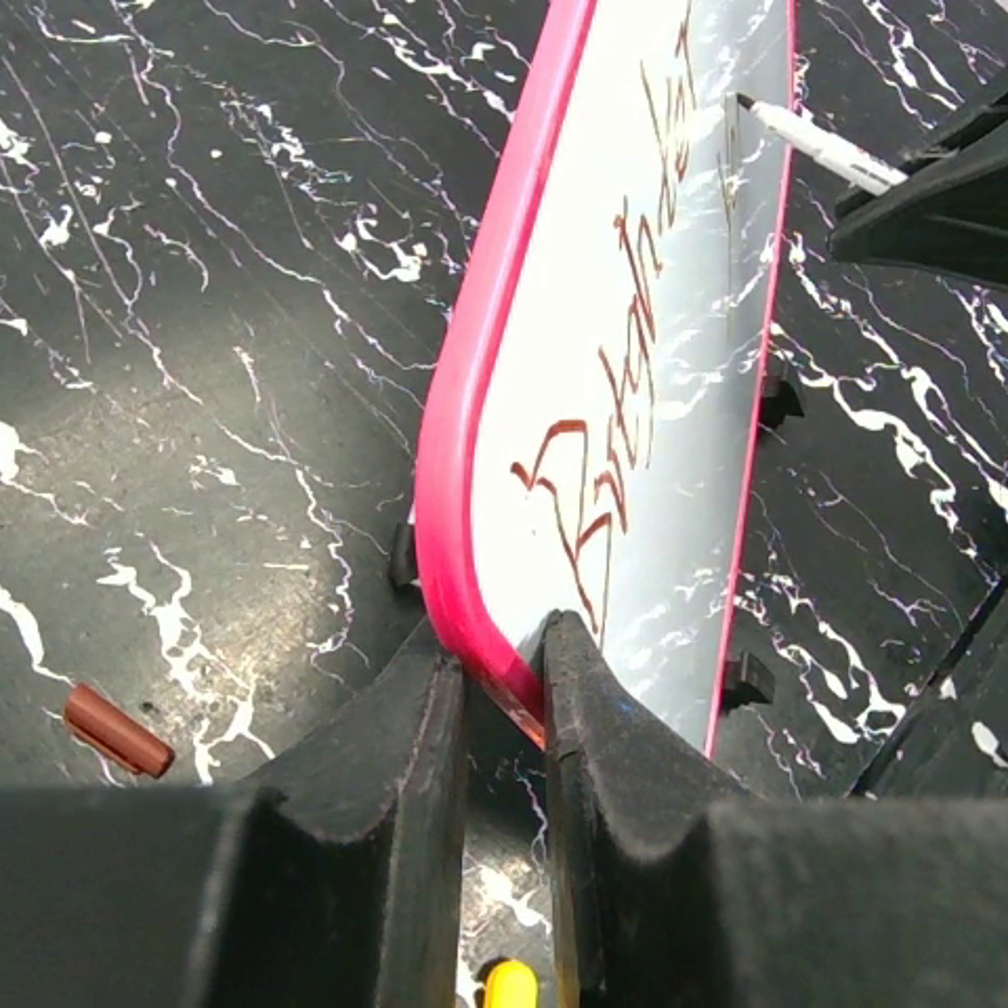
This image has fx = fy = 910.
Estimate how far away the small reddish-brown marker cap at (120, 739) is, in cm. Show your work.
Actual size: about 4.2 cm
Endpoints: (67, 700), (165, 772)
Size in the image = sqrt((165 - 67)^2 + (772 - 700)^2) = 122 px
Depth = focal length * actual size / size in the image = 910 * 4.2 / 122 = 31.3 cm
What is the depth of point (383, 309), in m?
0.42
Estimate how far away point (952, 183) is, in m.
0.28
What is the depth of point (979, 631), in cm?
45.8
